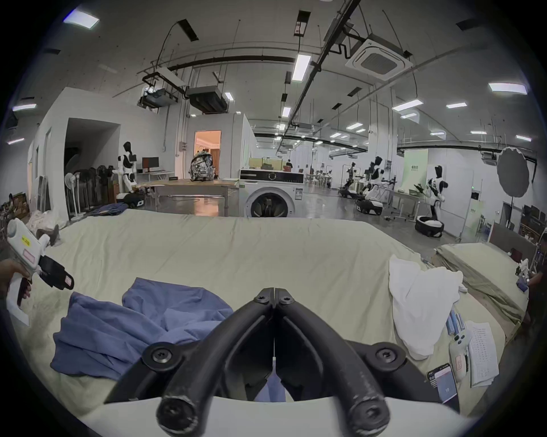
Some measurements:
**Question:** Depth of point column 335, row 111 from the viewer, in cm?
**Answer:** Looks like 716.3 cm.

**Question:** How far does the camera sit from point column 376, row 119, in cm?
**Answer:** It's 488.1 cm away.

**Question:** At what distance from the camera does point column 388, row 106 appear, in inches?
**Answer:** That's 177.1 in.

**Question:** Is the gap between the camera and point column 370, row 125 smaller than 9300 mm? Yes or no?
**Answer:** yes

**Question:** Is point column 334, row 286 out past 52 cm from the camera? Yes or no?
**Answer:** no

